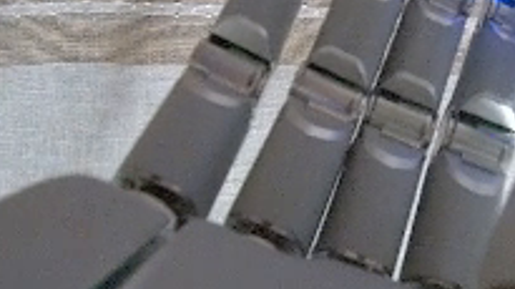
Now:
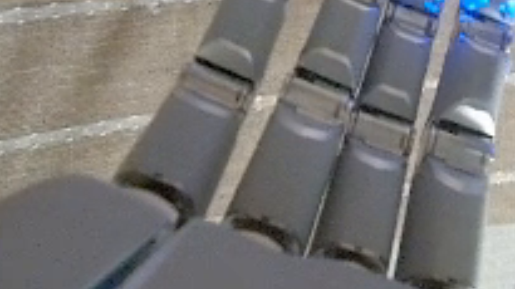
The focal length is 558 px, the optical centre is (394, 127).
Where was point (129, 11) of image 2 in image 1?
out of view
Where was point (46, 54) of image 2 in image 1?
out of view
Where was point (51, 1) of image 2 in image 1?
out of view
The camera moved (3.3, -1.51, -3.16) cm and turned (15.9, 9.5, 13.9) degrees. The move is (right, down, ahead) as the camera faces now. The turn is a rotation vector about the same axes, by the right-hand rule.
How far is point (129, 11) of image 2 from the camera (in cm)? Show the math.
In image 1: out of view, so can't triangulate
Estimated depth ≈ 53.8 cm
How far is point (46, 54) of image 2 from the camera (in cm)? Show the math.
In image 1: out of view, so can't triangulate
Estimated depth ≈ 52.1 cm
